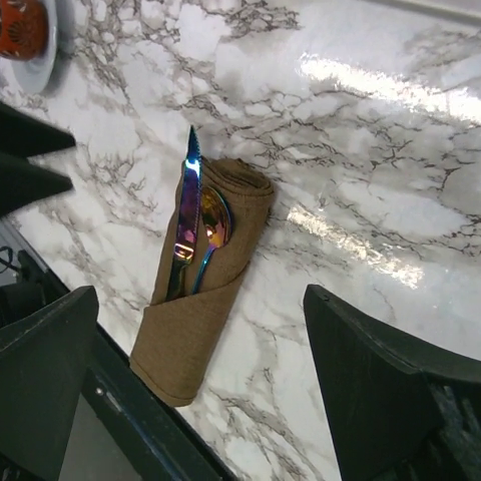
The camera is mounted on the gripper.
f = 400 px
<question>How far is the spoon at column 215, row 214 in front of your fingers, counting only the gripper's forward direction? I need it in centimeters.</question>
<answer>~13.1 centimeters.</answer>
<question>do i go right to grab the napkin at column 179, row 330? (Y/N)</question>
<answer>N.</answer>
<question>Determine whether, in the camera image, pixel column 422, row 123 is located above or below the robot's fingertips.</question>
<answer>Above.</answer>
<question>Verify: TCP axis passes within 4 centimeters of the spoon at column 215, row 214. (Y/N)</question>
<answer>N.</answer>
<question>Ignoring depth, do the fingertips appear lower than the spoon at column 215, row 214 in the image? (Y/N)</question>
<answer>Y.</answer>
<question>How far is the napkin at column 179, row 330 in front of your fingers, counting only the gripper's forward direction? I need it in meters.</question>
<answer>~0.088 meters.</answer>
